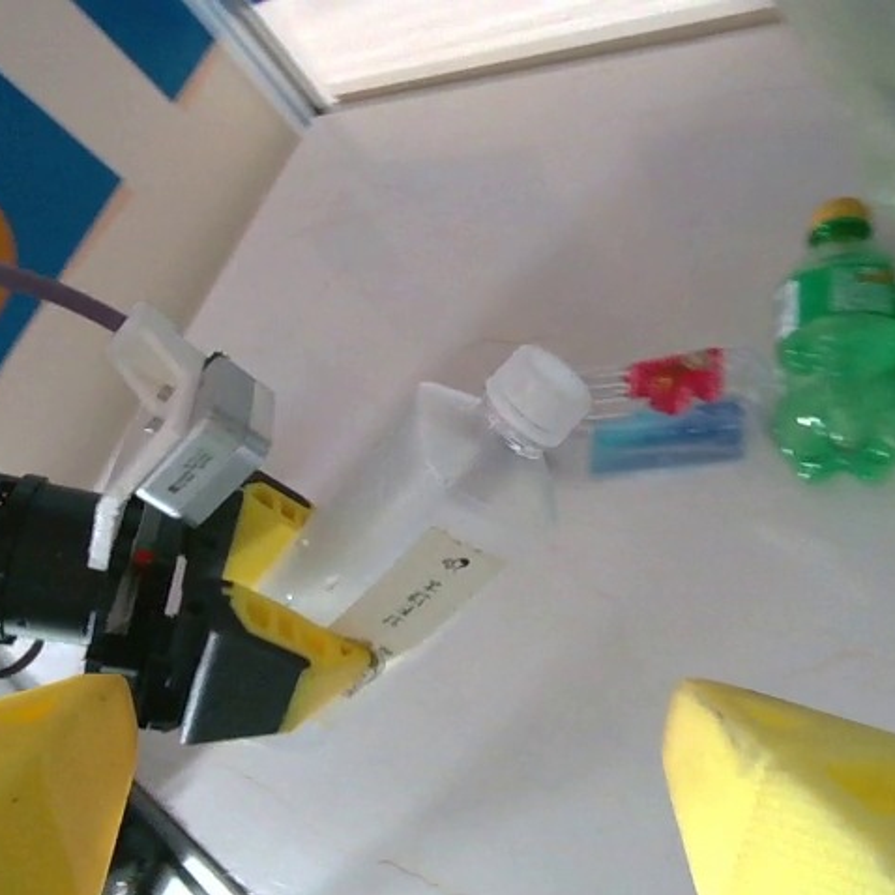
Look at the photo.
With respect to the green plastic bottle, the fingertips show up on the left side of the frame.
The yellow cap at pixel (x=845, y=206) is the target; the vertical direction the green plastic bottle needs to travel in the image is up.
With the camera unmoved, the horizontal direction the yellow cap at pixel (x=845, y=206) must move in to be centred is left.
